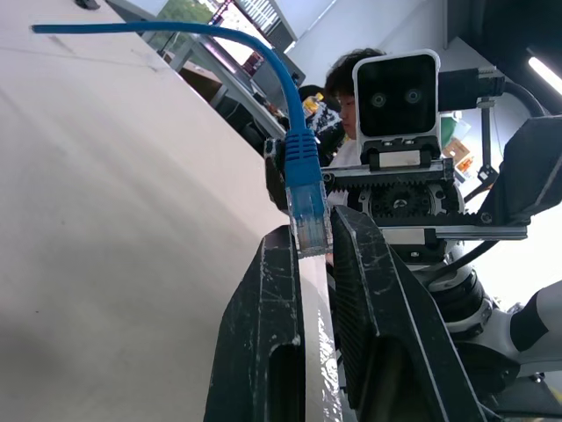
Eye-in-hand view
**Which is nearer to the camera, would you say: the spot at (120,409) or the spot at (126,143)?**
Looking at the spot at (120,409) and the spot at (126,143), what sits nearer the lens is the spot at (120,409).

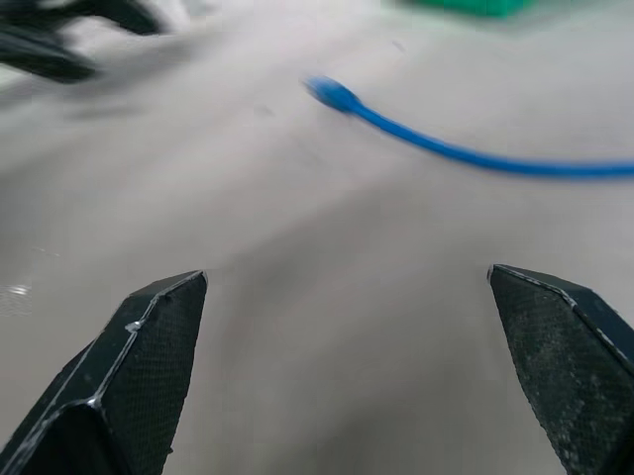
**Which is nearer to the camera, would you say: the spot at (406,47) or the spot at (169,304)?**
Looking at the spot at (406,47) and the spot at (169,304), what sits nearer the lens is the spot at (169,304).

